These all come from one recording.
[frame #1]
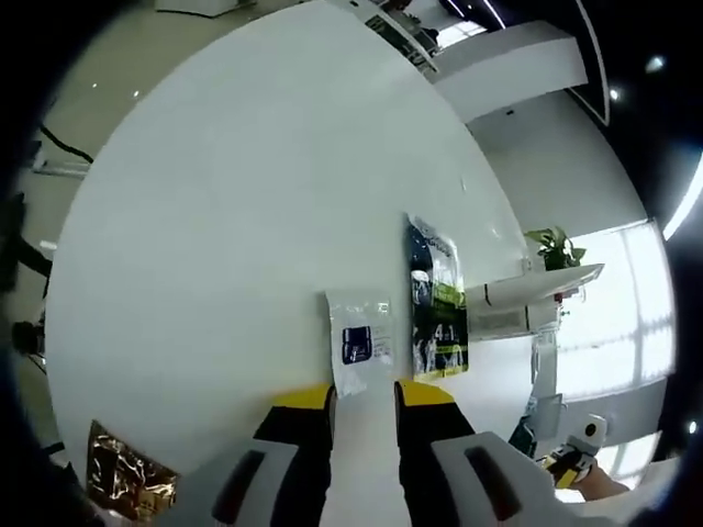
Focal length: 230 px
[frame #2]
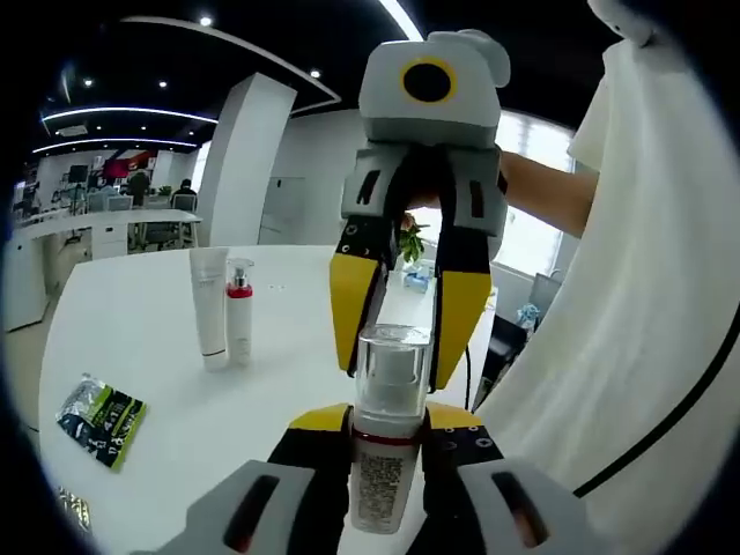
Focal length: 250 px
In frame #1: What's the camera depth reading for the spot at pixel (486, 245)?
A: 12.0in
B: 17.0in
B
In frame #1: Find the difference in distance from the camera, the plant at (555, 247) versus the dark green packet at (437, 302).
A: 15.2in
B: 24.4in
B
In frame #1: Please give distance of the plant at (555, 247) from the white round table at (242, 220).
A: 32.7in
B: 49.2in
B
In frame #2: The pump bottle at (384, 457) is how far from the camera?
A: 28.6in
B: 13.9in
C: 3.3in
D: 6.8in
C
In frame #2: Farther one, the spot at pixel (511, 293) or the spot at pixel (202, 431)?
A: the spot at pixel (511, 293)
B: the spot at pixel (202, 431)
A
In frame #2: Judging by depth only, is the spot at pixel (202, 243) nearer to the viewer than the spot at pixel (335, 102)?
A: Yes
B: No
A
